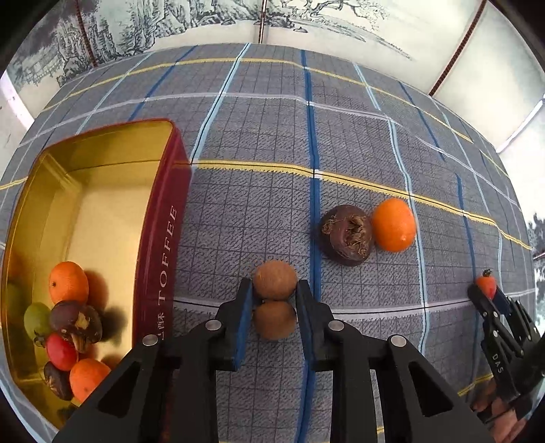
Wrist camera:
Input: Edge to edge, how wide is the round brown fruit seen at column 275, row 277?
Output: I'd put it at 0.025 meters.
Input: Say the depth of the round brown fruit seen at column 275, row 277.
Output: 0.111 meters, roughly.
